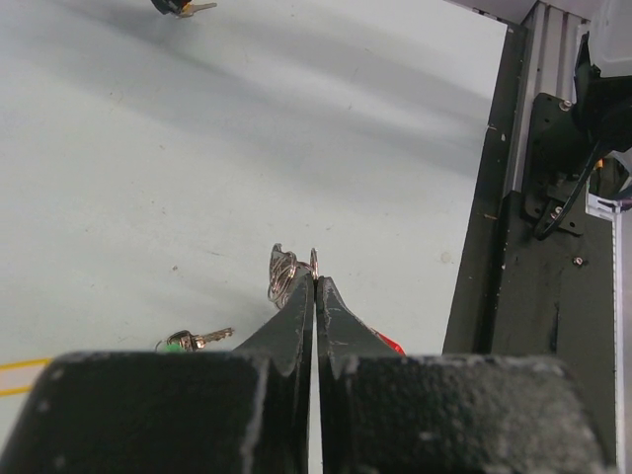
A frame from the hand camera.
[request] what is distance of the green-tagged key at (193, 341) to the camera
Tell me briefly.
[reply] Roughly 12.3 in.
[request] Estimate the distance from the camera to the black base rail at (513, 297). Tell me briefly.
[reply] Close to 14.7 in.
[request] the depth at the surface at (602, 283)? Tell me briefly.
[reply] Somewhere near 15.4 in.
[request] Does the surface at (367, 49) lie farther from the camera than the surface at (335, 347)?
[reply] Yes
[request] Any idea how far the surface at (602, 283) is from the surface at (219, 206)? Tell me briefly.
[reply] Around 15.5 in.
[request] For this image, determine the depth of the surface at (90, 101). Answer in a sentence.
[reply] It's about 15.7 in away.
